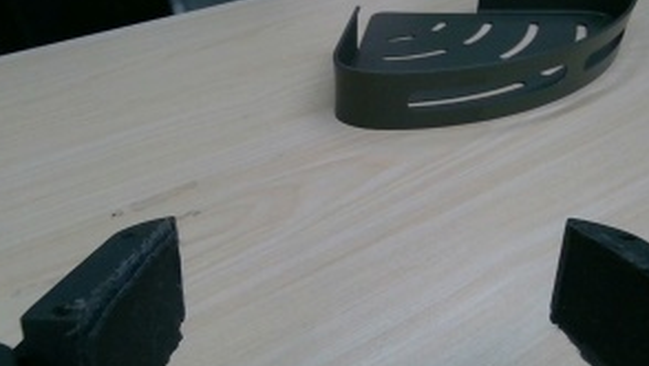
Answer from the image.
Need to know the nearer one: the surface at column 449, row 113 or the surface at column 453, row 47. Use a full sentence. Of the two, the surface at column 449, row 113 and the surface at column 453, row 47, the one nearest the camera is the surface at column 449, row 113.
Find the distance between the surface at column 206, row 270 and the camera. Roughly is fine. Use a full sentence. In camera coordinates, the surface at column 206, row 270 has a depth of 234 mm.
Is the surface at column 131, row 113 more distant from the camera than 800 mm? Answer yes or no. no
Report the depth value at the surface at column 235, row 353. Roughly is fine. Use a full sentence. From the lens, the surface at column 235, row 353 is about 196 mm away.
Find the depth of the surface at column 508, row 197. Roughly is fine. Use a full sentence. Along the camera's viewing axis, the surface at column 508, row 197 is 262 mm out.
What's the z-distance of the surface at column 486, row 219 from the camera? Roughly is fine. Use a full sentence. Along the camera's viewing axis, the surface at column 486, row 219 is 248 mm out.
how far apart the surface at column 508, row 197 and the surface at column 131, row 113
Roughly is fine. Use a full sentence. Going straight from the surface at column 508, row 197 to the surface at column 131, row 113 covers 273 mm.
